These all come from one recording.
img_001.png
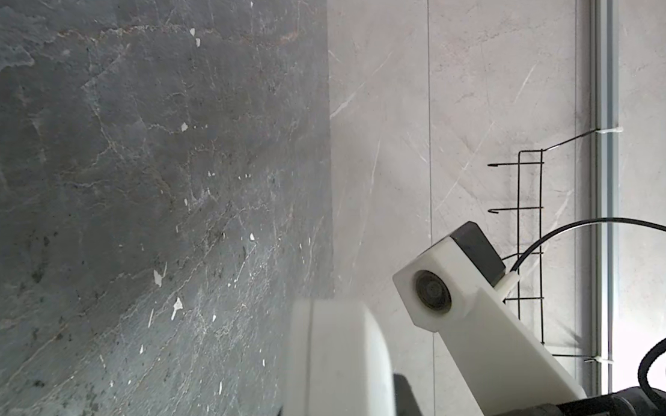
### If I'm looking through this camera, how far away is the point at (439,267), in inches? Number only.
7.2

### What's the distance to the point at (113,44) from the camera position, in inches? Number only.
6.6

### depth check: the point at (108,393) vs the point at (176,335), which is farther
point at (176,335)

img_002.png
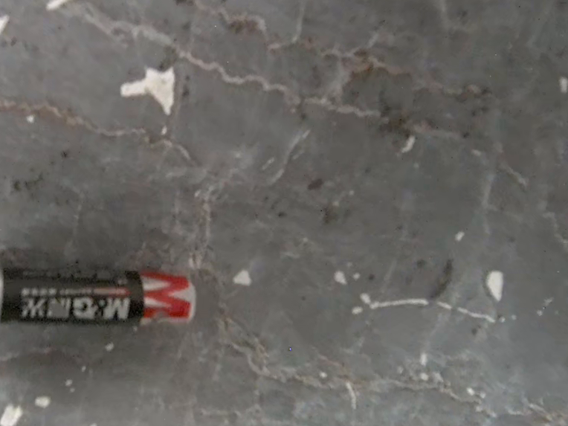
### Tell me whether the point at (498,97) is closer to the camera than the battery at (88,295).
no

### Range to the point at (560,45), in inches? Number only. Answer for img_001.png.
26.6

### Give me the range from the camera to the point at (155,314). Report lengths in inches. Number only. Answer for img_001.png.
8.0

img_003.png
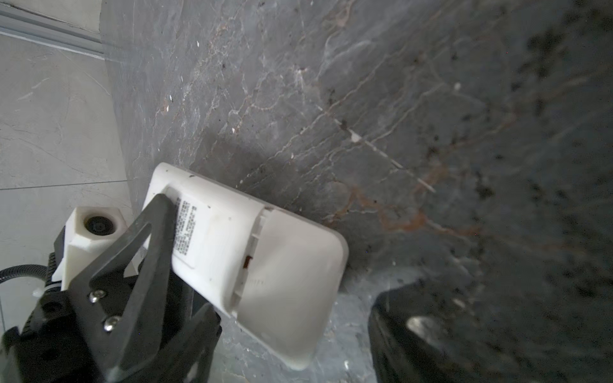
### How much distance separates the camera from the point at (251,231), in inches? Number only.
3.8

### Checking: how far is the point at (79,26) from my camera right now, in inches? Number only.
17.3

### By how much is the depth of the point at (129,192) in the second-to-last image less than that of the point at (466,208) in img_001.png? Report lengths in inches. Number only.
25.4

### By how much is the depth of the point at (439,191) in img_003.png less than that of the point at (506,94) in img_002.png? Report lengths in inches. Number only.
2.8

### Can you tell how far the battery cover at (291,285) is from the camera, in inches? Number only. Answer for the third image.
3.5

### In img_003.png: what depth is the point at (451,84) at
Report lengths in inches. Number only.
2.7

